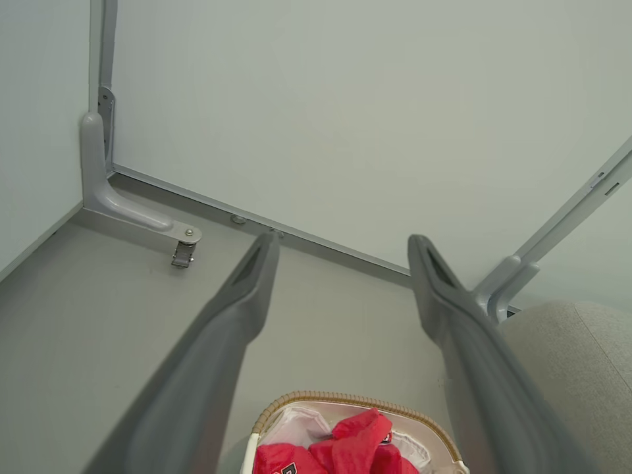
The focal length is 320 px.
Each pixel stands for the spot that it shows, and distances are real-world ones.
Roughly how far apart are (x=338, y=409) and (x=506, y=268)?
0.628 m

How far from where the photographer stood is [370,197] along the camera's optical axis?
2.435ft

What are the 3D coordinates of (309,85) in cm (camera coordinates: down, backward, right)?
(-28.6, -61.0, -1.0)

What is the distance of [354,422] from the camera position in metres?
0.407

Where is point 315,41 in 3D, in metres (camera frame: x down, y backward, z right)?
(-0.343, -0.565, 0.001)

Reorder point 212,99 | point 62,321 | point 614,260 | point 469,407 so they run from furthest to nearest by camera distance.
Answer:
point 614,260
point 212,99
point 62,321
point 469,407

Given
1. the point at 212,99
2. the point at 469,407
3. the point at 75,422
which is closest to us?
the point at 469,407

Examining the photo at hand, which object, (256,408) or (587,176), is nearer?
(256,408)

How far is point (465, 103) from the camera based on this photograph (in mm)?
603

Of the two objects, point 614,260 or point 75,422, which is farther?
point 614,260

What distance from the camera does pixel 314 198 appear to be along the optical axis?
0.754 meters

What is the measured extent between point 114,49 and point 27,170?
0.958 ft

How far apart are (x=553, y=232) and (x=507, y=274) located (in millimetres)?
153

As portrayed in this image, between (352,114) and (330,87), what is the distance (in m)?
0.066

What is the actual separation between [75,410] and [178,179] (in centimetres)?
48.9

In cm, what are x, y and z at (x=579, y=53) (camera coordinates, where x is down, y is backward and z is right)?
(-32.9, -52.9, 46.7)

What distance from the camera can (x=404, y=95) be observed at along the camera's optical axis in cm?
60.6

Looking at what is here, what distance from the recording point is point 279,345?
0.652 meters

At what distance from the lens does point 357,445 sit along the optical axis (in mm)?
377

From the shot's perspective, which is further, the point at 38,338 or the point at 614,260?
the point at 614,260

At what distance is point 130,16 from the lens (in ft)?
1.857

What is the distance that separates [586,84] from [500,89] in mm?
162

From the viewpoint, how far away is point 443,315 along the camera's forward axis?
0.079 m
